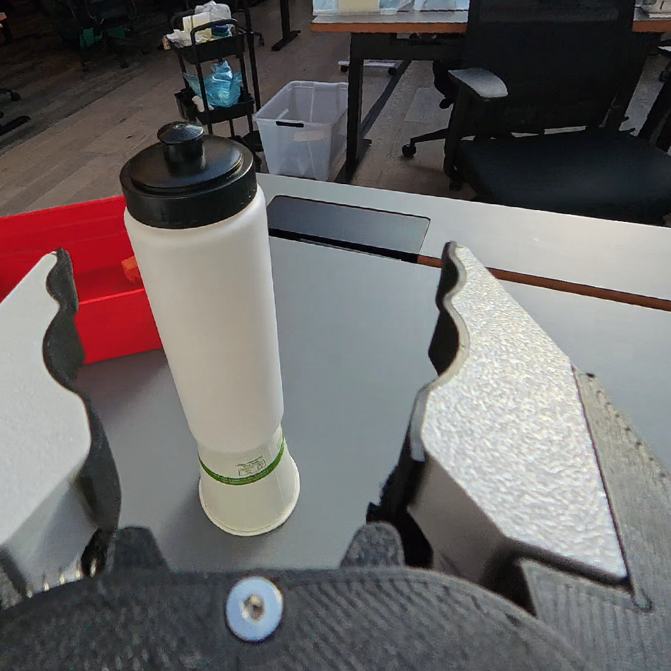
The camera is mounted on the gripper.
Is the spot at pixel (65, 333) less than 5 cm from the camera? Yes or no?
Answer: no
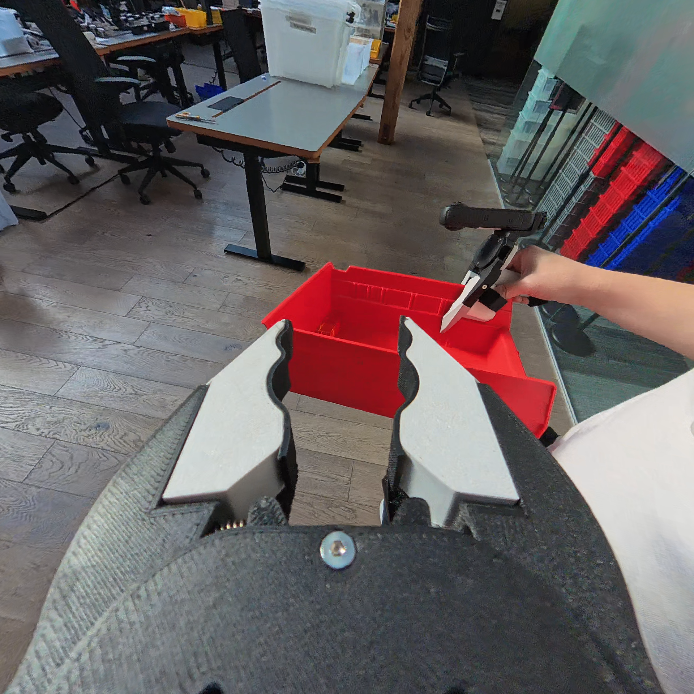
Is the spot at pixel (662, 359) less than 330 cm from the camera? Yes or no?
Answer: yes
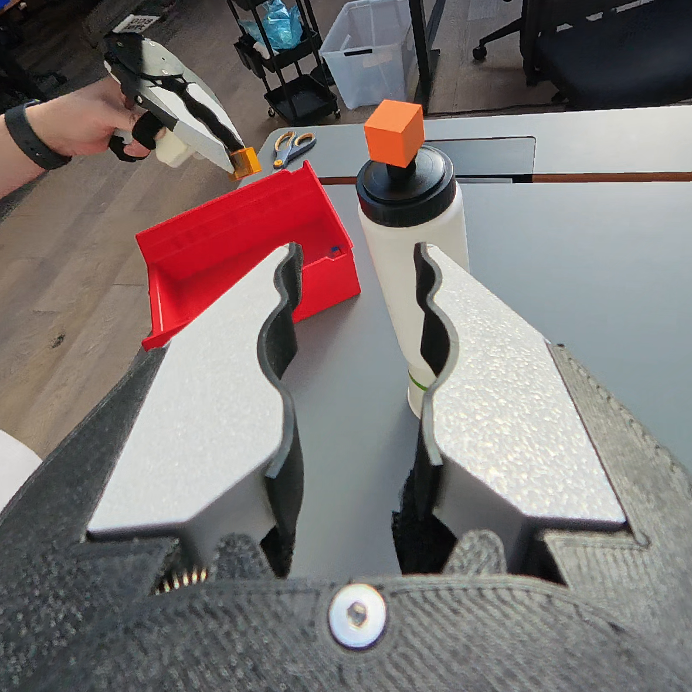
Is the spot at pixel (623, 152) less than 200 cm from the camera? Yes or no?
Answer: yes
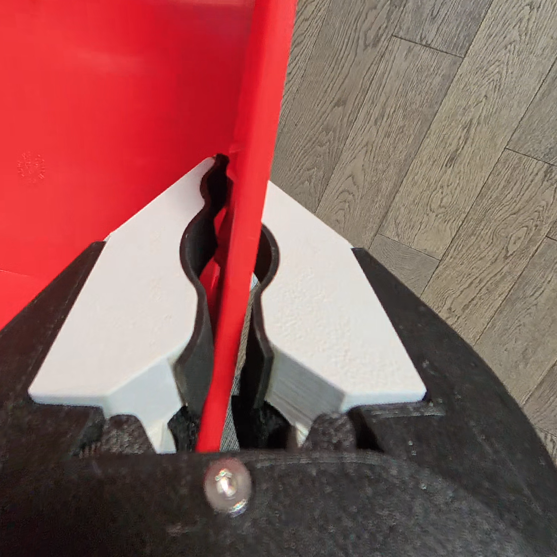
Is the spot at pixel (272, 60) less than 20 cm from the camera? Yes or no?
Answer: yes
